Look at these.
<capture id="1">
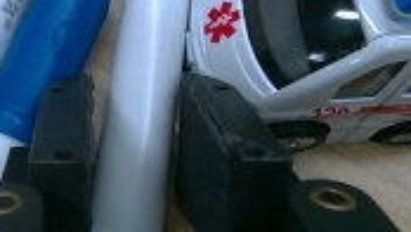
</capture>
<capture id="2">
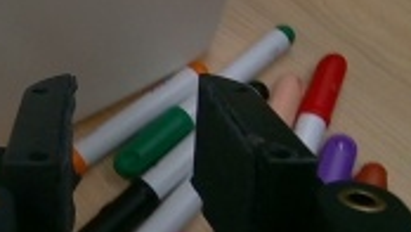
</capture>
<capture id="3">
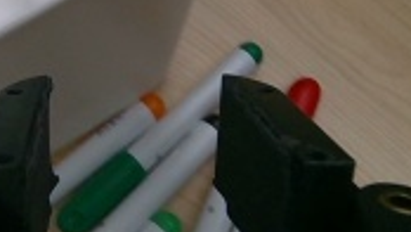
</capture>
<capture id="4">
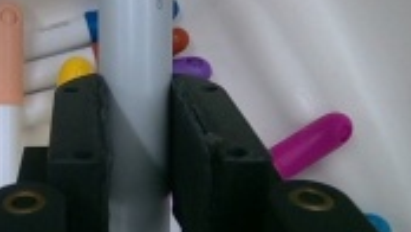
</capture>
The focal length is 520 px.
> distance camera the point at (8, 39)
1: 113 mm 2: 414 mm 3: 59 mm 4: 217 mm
4
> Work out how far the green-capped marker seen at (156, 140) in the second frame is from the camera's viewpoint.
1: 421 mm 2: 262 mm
2
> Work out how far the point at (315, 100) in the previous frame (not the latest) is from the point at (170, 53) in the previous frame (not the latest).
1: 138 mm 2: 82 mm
2
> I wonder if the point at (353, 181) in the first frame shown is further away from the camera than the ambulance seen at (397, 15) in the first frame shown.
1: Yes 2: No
1
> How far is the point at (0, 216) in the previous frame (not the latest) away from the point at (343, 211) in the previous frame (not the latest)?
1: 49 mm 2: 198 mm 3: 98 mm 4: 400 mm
1
